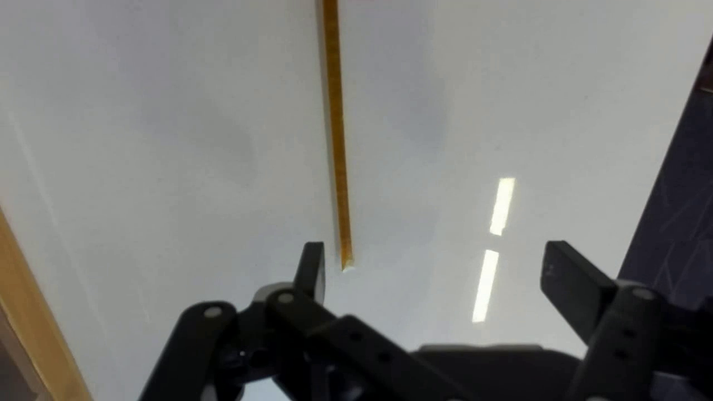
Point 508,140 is zero inches above the table.
